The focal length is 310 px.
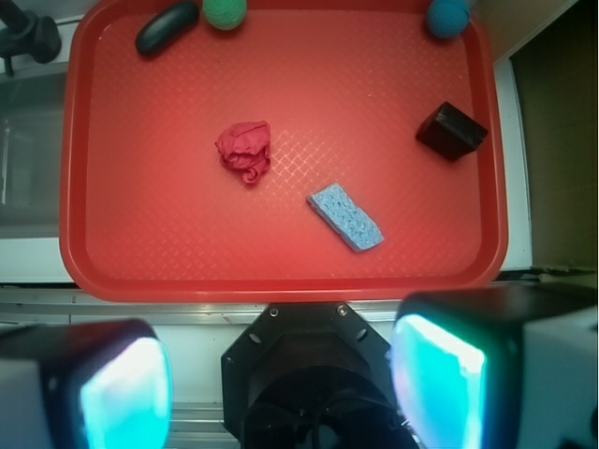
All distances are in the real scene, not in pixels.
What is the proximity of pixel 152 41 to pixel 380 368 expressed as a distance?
1.205ft

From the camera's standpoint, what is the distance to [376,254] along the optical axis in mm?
290

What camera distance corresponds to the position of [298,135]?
29.1 centimetres

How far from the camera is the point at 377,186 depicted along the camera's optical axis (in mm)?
293

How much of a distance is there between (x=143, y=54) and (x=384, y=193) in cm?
26.6

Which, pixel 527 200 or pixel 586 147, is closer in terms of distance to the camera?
pixel 586 147

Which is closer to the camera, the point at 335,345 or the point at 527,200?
the point at 335,345

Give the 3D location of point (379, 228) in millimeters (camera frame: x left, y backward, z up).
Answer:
(-90, -291, 0)

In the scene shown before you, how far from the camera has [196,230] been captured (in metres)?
0.28

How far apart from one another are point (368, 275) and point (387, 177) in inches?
3.76

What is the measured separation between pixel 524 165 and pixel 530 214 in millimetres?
52

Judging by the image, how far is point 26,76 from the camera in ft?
0.94

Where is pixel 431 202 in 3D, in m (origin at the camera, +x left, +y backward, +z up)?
(-0.142, -0.295, 0.025)

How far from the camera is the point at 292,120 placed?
0.957 feet

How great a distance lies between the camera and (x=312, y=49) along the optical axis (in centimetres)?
29.5

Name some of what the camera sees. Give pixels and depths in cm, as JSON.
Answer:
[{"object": "tray", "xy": [186, 234], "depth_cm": 28.3}, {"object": "black box", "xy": [452, 130], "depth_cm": 25.4}]

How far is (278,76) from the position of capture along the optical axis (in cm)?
29.3
